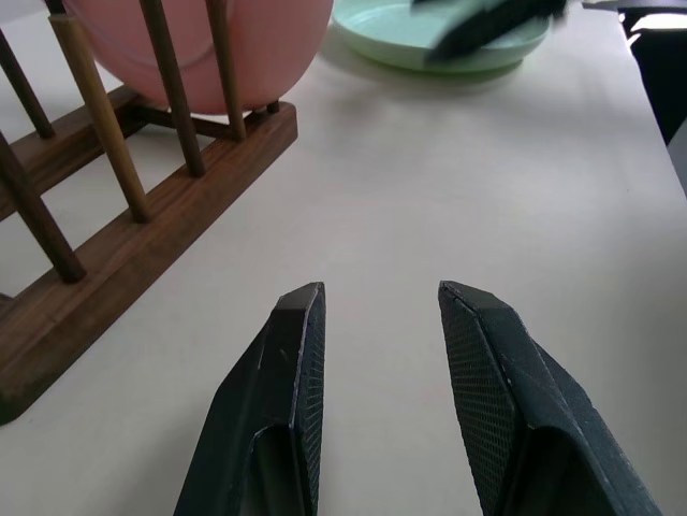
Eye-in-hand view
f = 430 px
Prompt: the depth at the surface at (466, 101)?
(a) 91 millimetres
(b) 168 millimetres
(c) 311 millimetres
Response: (c) 311 millimetres

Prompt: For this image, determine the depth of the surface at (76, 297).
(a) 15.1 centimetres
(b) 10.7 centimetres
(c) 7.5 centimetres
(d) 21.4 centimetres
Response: (a) 15.1 centimetres

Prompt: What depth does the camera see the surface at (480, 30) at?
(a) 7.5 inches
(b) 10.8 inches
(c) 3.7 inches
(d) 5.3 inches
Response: (b) 10.8 inches

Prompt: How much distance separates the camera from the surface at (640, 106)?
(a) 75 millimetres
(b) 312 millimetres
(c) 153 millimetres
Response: (b) 312 millimetres

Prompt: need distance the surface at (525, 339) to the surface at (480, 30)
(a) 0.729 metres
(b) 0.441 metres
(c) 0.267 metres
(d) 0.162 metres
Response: (c) 0.267 metres

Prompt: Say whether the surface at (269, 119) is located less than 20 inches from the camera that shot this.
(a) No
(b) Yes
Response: (b) Yes

